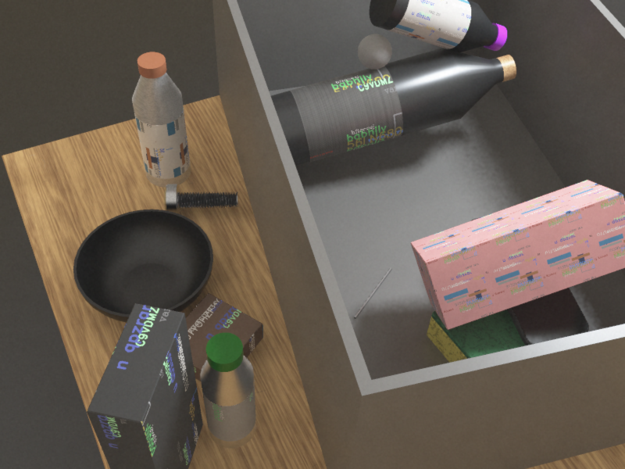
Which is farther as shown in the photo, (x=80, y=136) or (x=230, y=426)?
(x=80, y=136)

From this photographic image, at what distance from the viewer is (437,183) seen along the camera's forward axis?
3.064 feet

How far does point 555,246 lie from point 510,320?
0.099m

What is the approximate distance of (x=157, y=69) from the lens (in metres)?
0.800

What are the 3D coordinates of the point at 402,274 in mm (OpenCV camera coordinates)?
(101, 45, 838)

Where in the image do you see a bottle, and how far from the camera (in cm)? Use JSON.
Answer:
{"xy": [385, 102], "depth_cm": 85.5}

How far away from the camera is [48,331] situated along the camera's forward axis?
6.135 feet

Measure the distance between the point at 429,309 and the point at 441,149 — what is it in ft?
0.844

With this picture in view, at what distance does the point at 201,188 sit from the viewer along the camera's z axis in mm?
917

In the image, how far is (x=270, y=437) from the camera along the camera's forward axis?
0.708m

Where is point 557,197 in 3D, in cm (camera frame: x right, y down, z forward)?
(24.4, -3.7, 74.1)

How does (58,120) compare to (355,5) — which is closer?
(355,5)

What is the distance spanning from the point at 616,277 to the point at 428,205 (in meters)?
0.229

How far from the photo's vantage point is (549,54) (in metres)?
0.920

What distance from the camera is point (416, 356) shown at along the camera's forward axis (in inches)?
30.28

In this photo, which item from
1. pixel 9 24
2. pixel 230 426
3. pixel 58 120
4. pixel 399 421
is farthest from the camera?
pixel 9 24

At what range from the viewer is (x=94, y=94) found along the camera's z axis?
247.6 cm

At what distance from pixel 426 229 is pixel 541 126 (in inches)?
8.96
